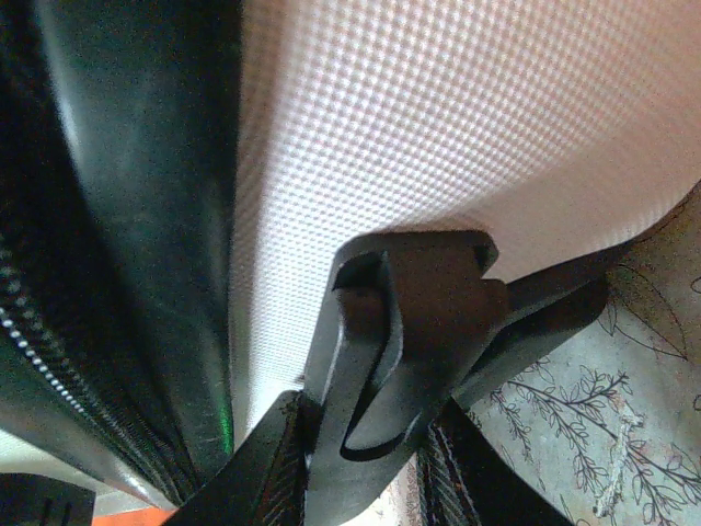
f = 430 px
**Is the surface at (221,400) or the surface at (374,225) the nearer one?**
the surface at (374,225)

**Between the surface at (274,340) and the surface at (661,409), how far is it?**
3.2 inches

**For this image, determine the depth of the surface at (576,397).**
4.3 inches

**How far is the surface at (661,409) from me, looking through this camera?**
3.5 inches

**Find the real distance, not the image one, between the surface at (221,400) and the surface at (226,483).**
1.2 inches

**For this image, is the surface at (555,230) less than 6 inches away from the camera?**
yes

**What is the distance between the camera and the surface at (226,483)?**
2.4 inches

